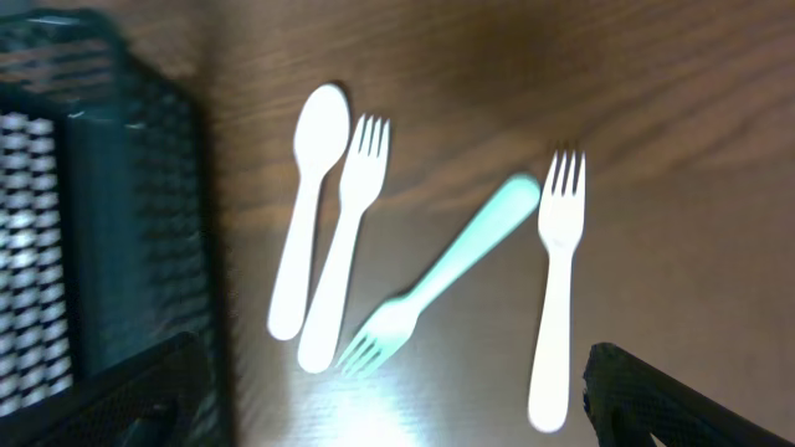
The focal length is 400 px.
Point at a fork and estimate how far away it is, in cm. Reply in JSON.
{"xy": [368, 153], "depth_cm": 25.5}
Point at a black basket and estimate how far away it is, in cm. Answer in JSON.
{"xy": [142, 287], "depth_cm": 18.9}
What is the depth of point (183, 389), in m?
0.087
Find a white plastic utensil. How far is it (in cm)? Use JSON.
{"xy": [324, 119], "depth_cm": 25.6}
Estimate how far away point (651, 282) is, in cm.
23.4
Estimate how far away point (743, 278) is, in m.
0.227
